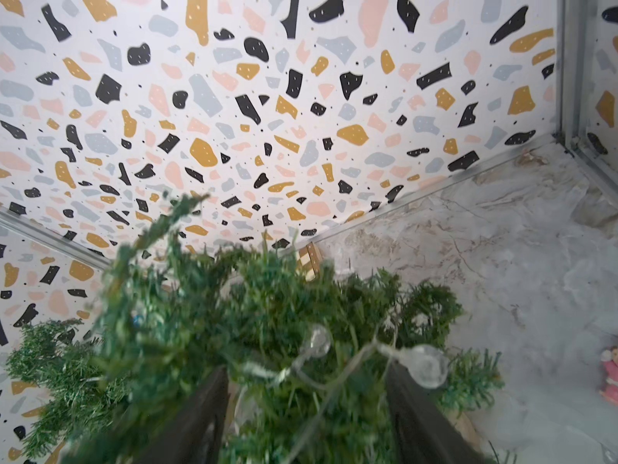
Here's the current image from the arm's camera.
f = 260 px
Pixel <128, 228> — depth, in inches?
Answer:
Around 29.3 in.
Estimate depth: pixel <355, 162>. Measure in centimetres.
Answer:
Close to 56.9 cm.
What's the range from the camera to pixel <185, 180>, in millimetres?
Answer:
Looks like 618 mm.
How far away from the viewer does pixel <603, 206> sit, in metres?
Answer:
About 0.378 m.
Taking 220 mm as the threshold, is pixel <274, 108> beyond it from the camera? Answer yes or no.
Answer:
yes
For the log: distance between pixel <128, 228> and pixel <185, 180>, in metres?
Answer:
Just about 0.280 m.
